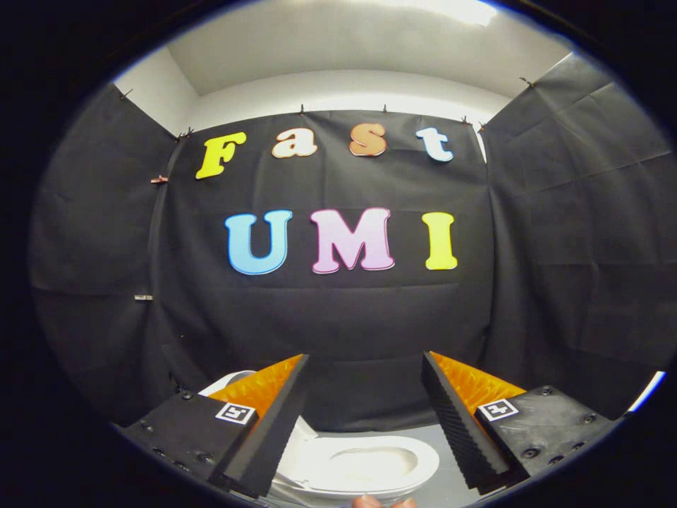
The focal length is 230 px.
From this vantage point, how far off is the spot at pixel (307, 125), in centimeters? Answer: 114.0 cm
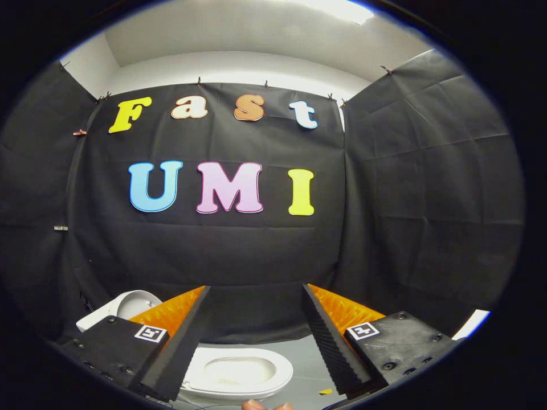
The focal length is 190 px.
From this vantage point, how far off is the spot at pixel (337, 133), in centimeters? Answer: 120.7 cm
